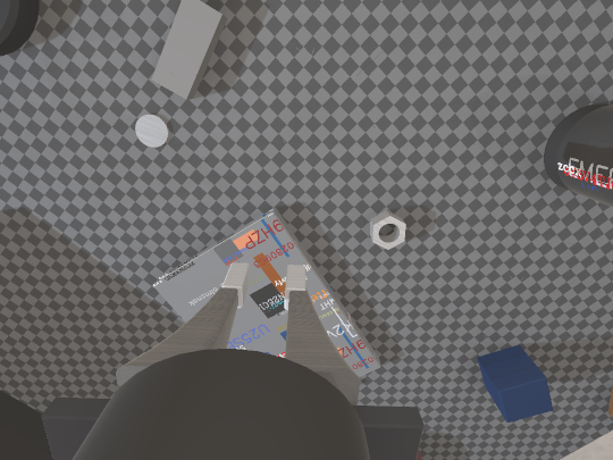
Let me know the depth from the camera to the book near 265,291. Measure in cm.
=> 29.5 centimetres
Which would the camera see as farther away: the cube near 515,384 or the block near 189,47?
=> the cube
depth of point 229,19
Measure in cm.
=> 22.6 centimetres
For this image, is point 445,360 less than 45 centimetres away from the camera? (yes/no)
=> yes
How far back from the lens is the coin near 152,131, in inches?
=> 10.0 inches
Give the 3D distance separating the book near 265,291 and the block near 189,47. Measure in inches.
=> 7.6 inches
